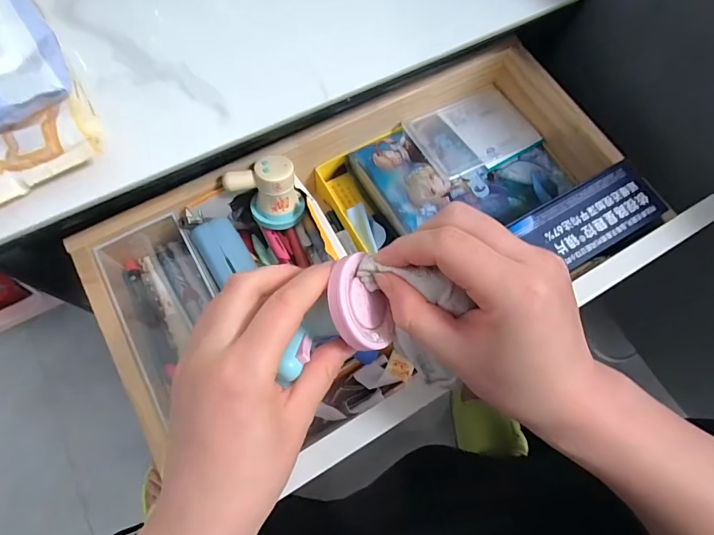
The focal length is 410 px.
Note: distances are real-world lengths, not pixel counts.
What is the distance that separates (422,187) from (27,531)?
0.770 m

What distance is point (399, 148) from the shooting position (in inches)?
16.85

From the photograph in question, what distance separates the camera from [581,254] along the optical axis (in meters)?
0.349

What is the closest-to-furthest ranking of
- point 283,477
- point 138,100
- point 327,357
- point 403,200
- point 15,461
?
point 283,477 < point 327,357 < point 138,100 < point 403,200 < point 15,461

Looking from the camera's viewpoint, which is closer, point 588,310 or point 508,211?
point 508,211

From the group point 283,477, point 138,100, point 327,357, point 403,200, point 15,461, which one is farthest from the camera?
point 15,461

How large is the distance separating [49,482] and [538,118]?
34.46 inches

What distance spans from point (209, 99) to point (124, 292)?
7.82 inches

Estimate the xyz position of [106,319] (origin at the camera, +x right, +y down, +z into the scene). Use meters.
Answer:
(-0.199, 0.041, 0.321)

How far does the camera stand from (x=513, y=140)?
44.2 centimetres

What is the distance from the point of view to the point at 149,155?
0.314 meters

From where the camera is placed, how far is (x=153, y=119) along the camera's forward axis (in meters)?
0.317

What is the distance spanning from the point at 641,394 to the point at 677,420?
2.2cm

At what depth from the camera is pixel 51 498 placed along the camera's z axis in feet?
2.077

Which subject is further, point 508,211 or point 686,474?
point 508,211

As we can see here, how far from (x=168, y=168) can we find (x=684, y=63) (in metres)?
0.431

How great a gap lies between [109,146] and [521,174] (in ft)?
1.255

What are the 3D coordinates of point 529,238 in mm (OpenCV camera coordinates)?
(148, -25, 353)

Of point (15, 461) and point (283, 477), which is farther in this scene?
point (15, 461)

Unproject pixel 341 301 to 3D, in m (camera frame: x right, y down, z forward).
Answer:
(-0.007, 0.016, 0.197)

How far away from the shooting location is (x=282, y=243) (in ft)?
1.304

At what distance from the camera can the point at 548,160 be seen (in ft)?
1.452

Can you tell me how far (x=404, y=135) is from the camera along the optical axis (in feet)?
1.440
